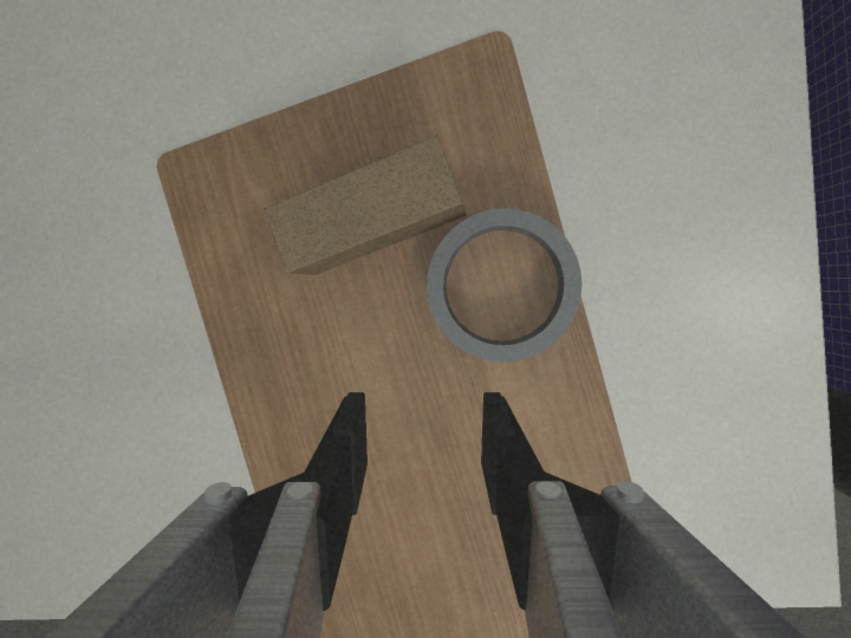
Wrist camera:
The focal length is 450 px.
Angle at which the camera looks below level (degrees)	81
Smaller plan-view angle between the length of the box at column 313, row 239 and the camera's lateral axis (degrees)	20
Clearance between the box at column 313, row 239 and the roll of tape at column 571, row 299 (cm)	0.5
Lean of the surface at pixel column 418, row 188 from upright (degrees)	90
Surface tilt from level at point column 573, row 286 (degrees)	0
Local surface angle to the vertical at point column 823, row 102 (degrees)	0
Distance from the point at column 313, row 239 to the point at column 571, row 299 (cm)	16.4
